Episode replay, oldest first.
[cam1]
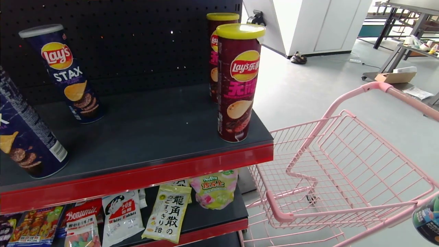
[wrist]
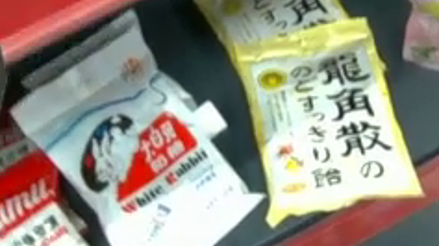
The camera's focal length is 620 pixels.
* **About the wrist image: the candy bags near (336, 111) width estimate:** 4.8 inches
